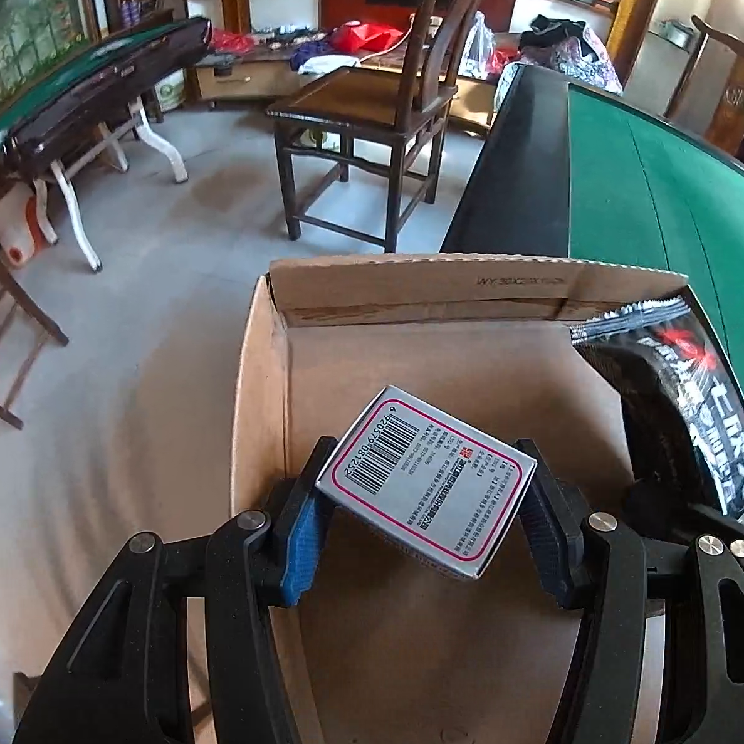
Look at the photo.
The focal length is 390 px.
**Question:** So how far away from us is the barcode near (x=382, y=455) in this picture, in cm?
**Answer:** That's 9.1 cm.

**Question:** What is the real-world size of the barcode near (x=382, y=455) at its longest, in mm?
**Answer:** It measures roughly 20 mm.

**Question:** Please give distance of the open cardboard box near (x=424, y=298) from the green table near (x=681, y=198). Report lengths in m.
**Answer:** Straight line: 0.323 m.

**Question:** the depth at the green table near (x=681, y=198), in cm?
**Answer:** Its depth is about 29.7 cm.

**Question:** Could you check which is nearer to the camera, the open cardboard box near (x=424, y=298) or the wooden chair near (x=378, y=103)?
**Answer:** Should be the open cardboard box.

